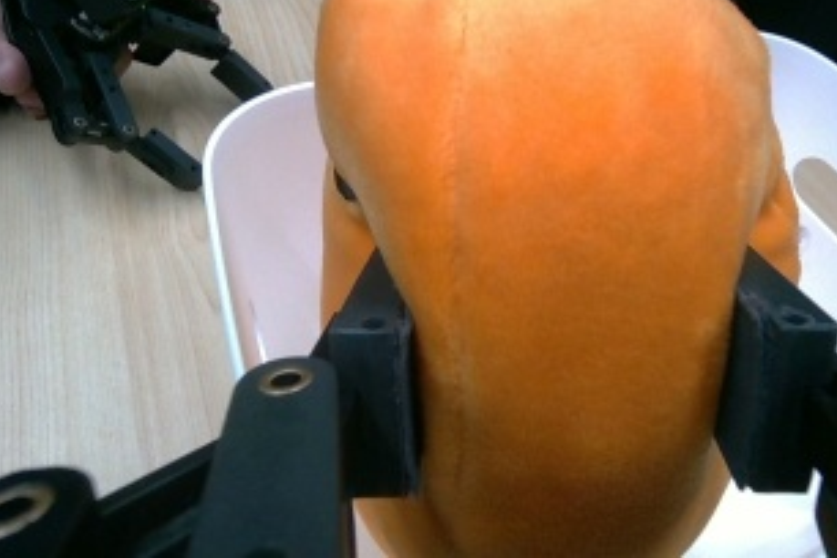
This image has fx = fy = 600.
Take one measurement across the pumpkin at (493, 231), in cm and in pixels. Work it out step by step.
Actual span ≈ 7.9 cm
Edges: (323, 237), (796, 221)
Span in pixels = sqrt((796 - 323)^2 + (237 - 221)^2) = 473 px
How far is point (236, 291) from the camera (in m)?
0.157
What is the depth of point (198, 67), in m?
0.425
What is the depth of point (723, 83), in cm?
7.1
